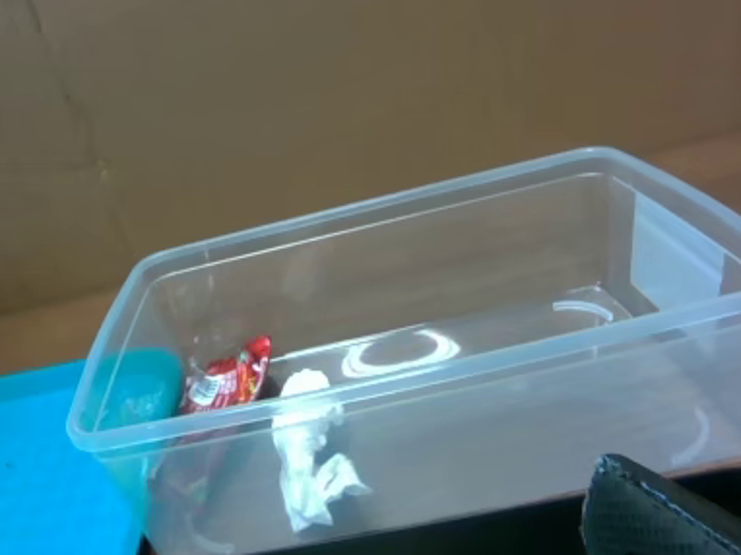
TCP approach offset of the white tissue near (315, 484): 0.147 meters
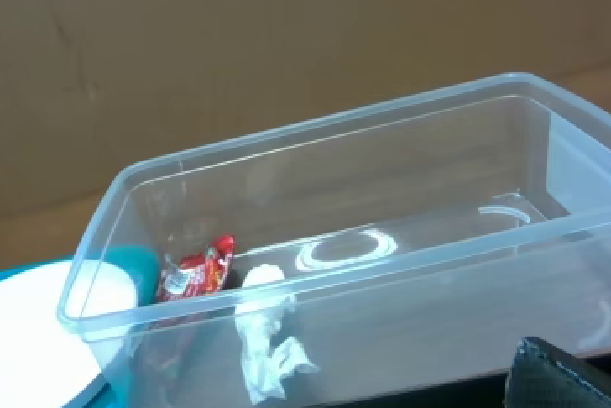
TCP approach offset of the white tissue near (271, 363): 0.148 meters
